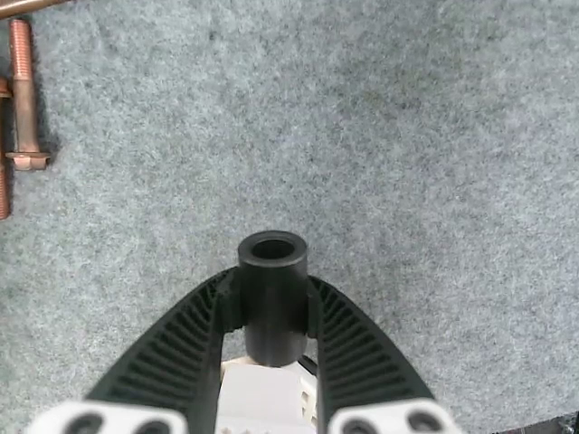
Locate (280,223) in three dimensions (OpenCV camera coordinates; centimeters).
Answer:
(-1.0, 0.4, 23.5)

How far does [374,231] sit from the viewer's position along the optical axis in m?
0.237

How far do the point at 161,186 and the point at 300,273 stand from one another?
13.9 cm

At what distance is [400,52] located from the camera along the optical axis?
0.717ft

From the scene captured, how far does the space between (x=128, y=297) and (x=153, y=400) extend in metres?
0.179

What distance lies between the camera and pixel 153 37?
0.214 meters

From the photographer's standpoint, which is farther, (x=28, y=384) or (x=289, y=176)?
(x=28, y=384)

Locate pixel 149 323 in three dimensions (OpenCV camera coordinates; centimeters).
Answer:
(-8.9, 6.4, 24.6)

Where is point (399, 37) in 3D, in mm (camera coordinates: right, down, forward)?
(53, -95, 217)

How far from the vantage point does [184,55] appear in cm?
21.6

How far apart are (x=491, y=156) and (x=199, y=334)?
196 mm

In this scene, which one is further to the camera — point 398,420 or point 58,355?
point 58,355

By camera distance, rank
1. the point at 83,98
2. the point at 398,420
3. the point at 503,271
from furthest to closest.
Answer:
the point at 503,271
the point at 83,98
the point at 398,420

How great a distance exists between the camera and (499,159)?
23.1 cm

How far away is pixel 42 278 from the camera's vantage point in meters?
0.239

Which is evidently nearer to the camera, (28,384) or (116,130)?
(116,130)

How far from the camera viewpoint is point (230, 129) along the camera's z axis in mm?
224

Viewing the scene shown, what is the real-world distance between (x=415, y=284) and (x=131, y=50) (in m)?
0.205

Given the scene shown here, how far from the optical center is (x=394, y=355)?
93 mm

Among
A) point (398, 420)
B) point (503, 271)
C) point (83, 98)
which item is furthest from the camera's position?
point (503, 271)

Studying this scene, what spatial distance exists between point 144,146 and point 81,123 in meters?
0.035

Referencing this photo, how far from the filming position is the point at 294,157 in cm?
22.8

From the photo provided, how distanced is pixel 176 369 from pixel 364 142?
170 millimetres
